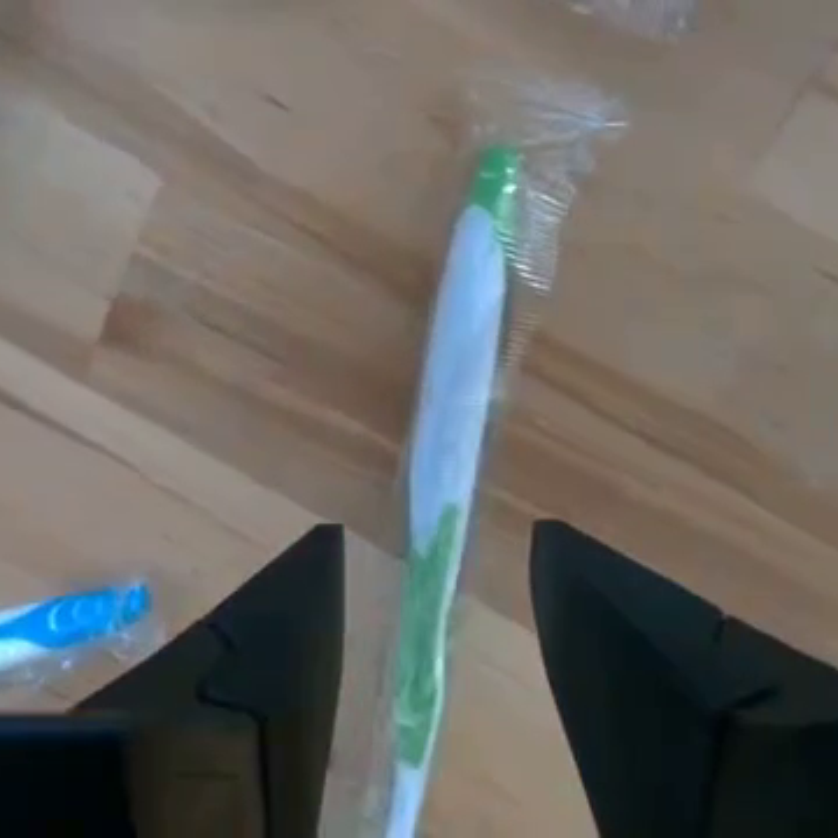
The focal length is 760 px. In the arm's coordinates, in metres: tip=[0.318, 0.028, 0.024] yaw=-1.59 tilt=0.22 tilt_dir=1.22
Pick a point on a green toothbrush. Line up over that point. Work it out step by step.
Green toothbrush: at (450, 396)
Where the gripper would land: (467, 484)
Offset right in the picture: about -0.004 m
Offset up in the picture: about 0.016 m
Picture right, in the arm's axes = (cos(yaw), sin(yaw)) = (cos(-1.59), sin(-1.59)) = (-0.019, -1.000)
Picture up, in the arm's axes = (-sin(yaw), cos(yaw)) = (1.000, -0.019)
Move = offset right * picture right + offset up * picture up = -0.004 * (-0.019, -1.000) + 0.016 * (1.000, -0.019) = (0.016, 0.004) m
Target = tip + move = (0.318, 0.028) + (0.016, 0.004) = (0.334, 0.032) m
Distance to move = sqrt(0.016^2 + 0.004^2) = 0.016 m
Lined up before moving (within 0.02 m)? 0.016 < 0.02, so yes
